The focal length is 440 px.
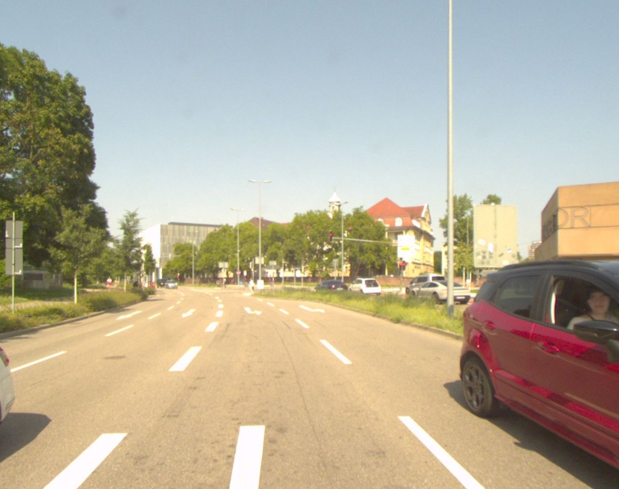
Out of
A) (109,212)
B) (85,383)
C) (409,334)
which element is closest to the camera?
(85,383)

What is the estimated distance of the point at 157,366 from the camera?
827cm

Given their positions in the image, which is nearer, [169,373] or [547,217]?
[169,373]

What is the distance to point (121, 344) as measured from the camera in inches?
444

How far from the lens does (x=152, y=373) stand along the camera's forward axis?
7572mm

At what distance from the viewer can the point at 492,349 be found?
447 cm

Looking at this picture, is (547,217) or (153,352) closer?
(153,352)

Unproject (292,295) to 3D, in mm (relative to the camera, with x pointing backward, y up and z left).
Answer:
(-31669, -3798, 1463)

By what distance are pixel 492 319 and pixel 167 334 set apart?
10.9 meters

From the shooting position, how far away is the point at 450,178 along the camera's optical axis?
14147 mm

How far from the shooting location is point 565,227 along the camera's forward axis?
31.5 meters

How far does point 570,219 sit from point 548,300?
104 feet

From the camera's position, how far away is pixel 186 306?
87.8 ft

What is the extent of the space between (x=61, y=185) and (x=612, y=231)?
37.0m

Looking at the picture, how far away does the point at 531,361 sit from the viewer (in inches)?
145

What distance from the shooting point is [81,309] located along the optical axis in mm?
18328

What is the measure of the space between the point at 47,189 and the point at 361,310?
21674 millimetres

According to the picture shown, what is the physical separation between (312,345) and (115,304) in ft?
58.2

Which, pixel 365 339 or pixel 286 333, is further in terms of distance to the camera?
pixel 286 333

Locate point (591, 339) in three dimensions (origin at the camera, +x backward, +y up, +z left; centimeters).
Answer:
(-376, -79, -225)

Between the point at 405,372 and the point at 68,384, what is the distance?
224 inches

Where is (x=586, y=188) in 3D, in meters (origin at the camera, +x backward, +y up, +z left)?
(-31.29, 3.46, -17.88)

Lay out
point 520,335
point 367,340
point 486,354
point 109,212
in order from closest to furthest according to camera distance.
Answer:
1. point 520,335
2. point 486,354
3. point 367,340
4. point 109,212
